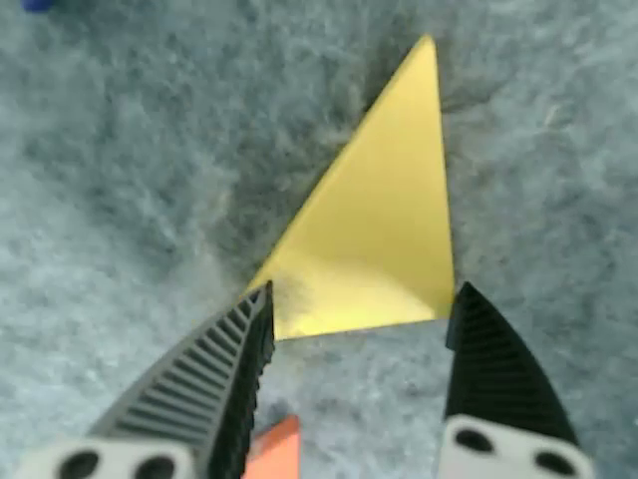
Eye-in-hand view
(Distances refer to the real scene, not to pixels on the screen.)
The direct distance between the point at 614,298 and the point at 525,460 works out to 81 mm.
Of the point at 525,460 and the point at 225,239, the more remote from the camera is the point at 225,239.
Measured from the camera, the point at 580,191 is 115 mm away.
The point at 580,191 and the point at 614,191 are 9 mm apart.
